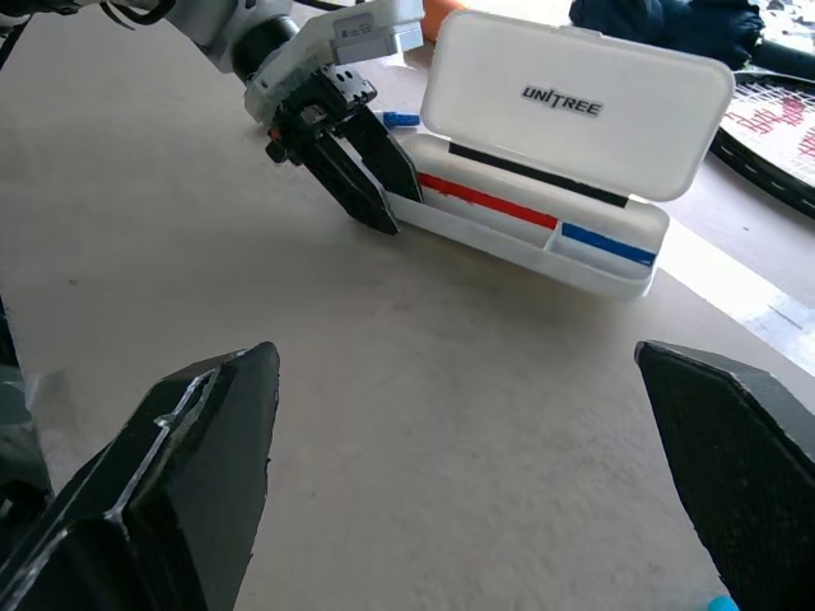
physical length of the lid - 163 millimetres
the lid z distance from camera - 266 millimetres
